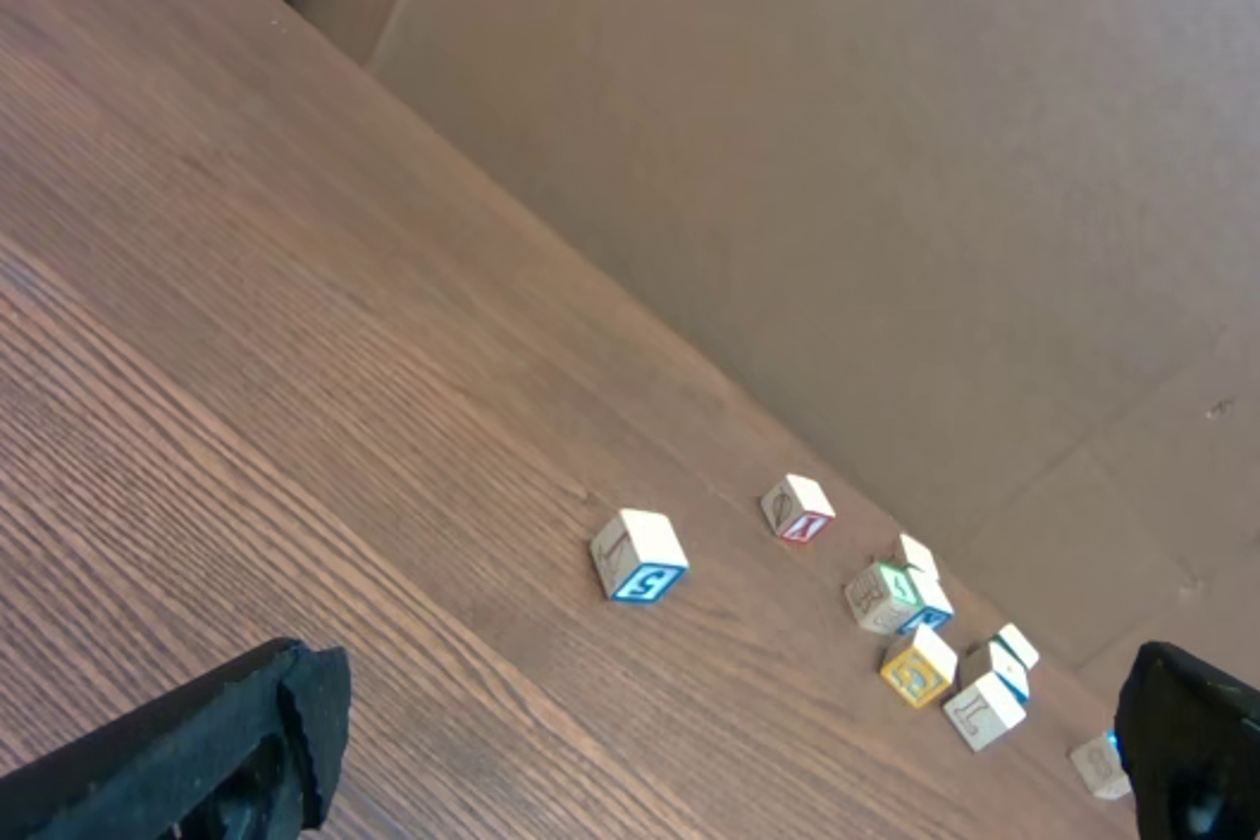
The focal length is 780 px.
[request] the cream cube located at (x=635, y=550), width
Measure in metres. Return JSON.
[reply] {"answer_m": 0.038}
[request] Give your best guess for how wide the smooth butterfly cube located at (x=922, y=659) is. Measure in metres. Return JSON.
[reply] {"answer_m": 0.036}
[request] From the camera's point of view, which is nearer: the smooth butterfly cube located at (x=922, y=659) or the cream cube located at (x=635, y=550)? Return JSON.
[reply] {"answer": "cream cube"}
